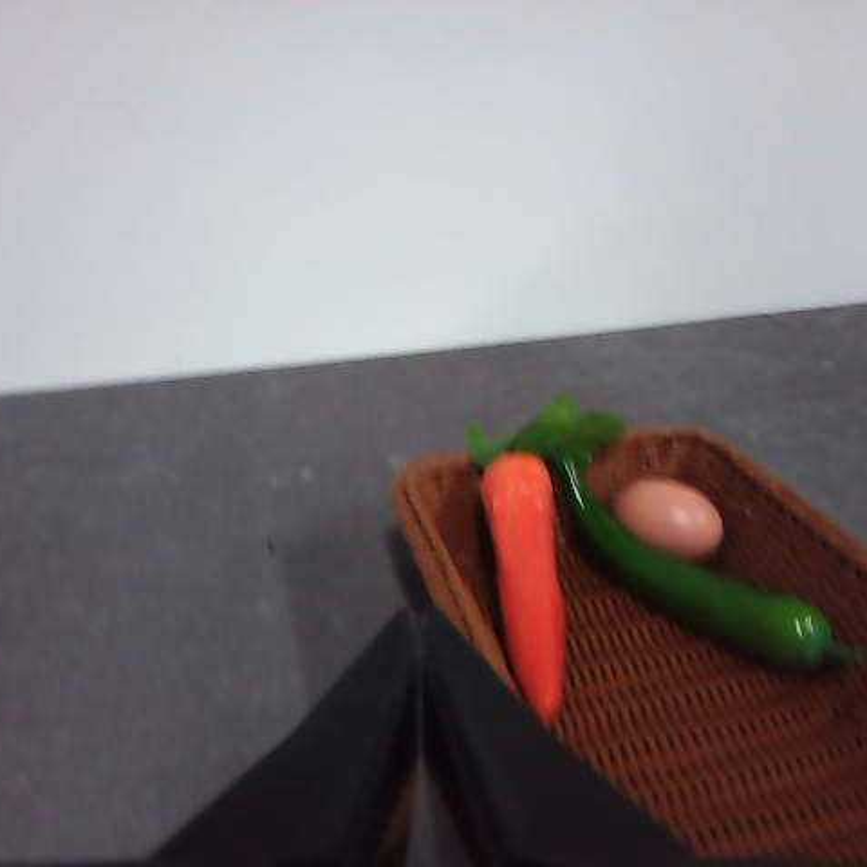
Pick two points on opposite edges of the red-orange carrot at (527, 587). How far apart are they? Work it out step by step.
Actual span ~ 2.8 cm
Edges: (499, 592), (558, 582)
Span in the image = sqrt((558 - 499)**2 + (592 - 582)**2) = 60 px
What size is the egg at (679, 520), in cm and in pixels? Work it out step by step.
Actual span ~ 5.5 cm
Edges: (622, 491), (719, 540)
Span in the image = sqrt((719 - 622)**2 + (540 - 491)**2) = 109 px
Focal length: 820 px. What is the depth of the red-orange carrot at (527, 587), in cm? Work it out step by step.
Depth = focal length * actual span / span in the image = 820 * 2.8 / 60 = 38.3 cm
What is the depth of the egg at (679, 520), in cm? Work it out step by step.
Depth = focal length * actual span / span in the image = 820 * 5.5 / 109 = 41.4 cm
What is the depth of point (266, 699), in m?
0.389
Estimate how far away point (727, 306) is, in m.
0.831
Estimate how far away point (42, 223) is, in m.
0.648
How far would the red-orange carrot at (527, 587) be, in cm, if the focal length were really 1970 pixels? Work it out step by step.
Depth = focal length * actual span / span in the image = 1970 * 2.8 / 60 = 91.9 cm
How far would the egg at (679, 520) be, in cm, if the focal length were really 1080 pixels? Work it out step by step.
Depth = focal length * actual span / span in the image = 1080 * 5.5 / 109 = 54.5 cm
